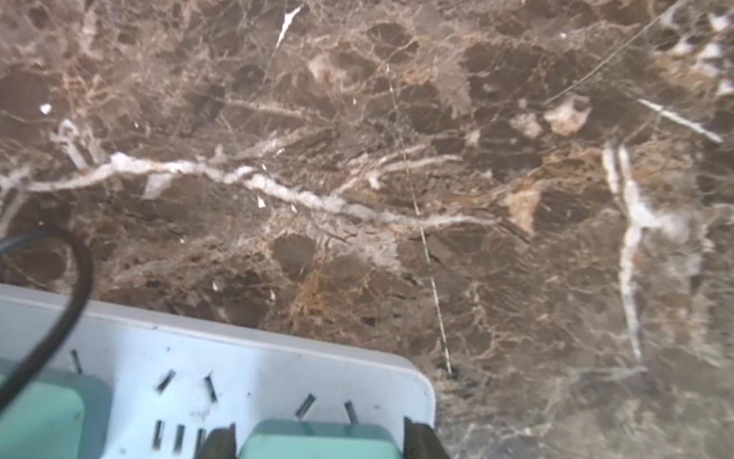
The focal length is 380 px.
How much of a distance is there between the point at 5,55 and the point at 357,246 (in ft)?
0.531

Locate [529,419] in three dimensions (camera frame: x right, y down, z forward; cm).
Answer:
(5.5, 6.2, 14.2)

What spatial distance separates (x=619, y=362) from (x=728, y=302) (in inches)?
1.68

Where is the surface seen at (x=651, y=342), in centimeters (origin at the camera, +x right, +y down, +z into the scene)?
(9.7, 3.7, 14.7)

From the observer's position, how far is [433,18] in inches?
5.99

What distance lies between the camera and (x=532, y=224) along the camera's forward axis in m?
0.148

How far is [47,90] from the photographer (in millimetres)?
138

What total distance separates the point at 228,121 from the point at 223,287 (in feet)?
0.196

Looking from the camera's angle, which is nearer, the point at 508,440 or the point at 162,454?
the point at 162,454

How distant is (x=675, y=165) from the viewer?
0.154 m

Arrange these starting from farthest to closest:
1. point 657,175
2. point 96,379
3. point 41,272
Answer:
point 657,175 > point 41,272 > point 96,379

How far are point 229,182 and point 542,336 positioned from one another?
12.6 cm

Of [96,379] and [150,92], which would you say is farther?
[150,92]

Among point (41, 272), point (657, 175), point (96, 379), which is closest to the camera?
point (96, 379)

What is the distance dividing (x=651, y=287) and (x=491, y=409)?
2.72 inches

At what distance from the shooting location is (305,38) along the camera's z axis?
0.485 ft

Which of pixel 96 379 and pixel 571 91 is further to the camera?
pixel 571 91

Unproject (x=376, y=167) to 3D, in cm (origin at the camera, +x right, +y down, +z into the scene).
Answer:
(0.2, -2.2, 14.6)

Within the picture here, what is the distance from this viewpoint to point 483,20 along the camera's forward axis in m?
0.153

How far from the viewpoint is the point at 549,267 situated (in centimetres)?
14.7

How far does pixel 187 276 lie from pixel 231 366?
4.6cm

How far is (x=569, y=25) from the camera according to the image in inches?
6.13

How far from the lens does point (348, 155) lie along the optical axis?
0.476 feet
